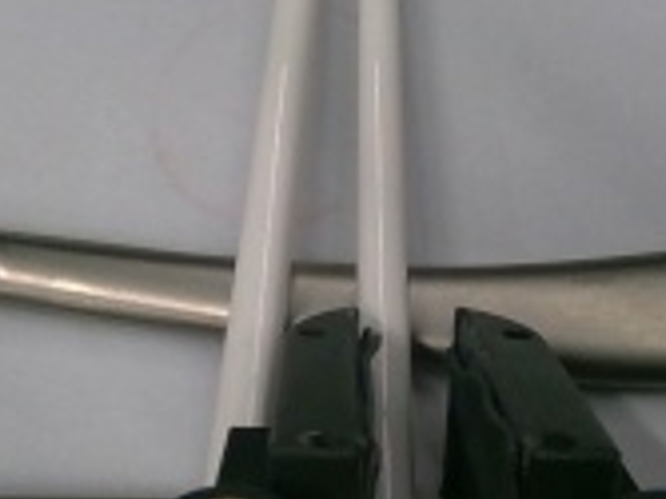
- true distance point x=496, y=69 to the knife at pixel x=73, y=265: 0.069 m.
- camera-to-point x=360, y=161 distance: 0.129 m.
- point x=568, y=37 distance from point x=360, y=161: 0.037 m.
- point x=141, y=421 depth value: 0.118 m.
